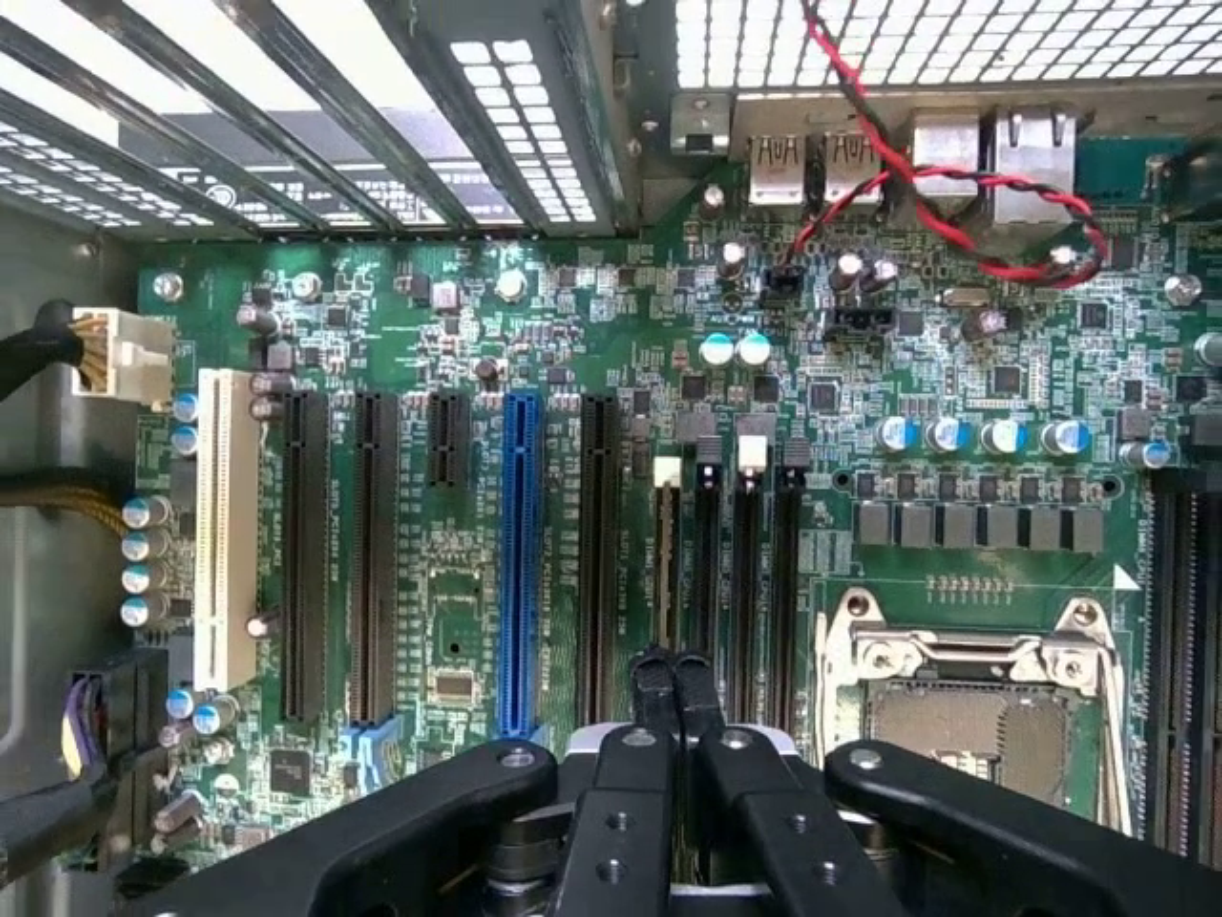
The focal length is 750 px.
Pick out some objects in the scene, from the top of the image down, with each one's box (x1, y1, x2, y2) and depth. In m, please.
green motherboard: [139, 141, 1222, 865], 0.193 m
white power connector: [73, 308, 176, 405], 0.196 m
white expansion slot: [193, 369, 262, 690], 0.198 m
blue expansion slot: [498, 392, 542, 737], 0.197 m
black expansion slot: [281, 392, 330, 722], 0.204 m
black expansion slot: [426, 392, 472, 487], 0.196 m
black expansion slot: [349, 394, 401, 728], 0.201 m
black expansion slot: [577, 394, 621, 726], 0.194 m
blue and silver capacitor: [874, 415, 916, 453], 0.186 m
blue and silver capacitor: [924, 416, 970, 455], 0.185 m
blue and silver capacitor: [1041, 418, 1090, 457], 0.182 m
blue and silver capacitor: [1119, 441, 1172, 470], 0.179 m
black memory slot: [687, 464, 722, 655], 0.195 m
black memory slot: [768, 468, 804, 732], 0.192 m
black expansion slot: [1146, 472, 1222, 867], 0.186 m
black memory slot: [726, 481, 762, 722], 0.195 m
blue and silver capacitor: [120, 495, 172, 529], 0.207 m
blue and silver capacitor: [120, 527, 170, 562], 0.206 m
blue and silver capacitor: [193, 693, 239, 736], 0.206 m

